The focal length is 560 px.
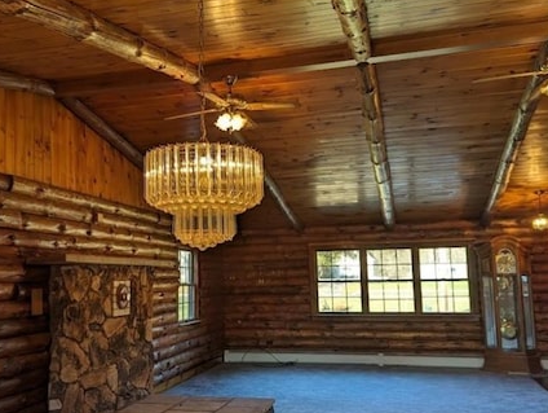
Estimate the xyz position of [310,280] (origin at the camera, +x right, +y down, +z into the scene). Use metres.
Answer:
(0.71, 1.45, 10.99)

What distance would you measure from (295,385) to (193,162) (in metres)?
5.84

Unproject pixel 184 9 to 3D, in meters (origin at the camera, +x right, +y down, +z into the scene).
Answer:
(-0.70, -1.52, 4.36)

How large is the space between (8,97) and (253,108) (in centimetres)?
255

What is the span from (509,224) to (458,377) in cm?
300

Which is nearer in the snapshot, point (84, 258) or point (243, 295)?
point (84, 258)

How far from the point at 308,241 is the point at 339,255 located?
669 mm

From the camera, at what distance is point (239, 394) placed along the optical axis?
25.8 feet

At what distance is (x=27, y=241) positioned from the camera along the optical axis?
535cm

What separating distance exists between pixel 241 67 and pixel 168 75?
0.71 m

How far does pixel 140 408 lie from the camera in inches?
240

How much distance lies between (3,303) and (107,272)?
119cm

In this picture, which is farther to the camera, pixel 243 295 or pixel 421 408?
pixel 243 295

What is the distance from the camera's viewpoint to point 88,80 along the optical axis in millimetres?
5730

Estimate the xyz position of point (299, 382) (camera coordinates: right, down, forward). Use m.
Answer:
(0.39, 2.75, 8.70)

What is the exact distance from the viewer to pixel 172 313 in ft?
28.7

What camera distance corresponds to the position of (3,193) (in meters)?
5.11

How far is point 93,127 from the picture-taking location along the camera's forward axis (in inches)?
265

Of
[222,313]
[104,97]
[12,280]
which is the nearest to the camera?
[12,280]

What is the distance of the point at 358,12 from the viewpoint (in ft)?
14.0

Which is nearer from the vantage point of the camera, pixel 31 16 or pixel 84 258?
pixel 31 16

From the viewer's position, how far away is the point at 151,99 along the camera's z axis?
641 cm

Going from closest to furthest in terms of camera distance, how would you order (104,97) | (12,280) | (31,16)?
(31,16) < (12,280) < (104,97)
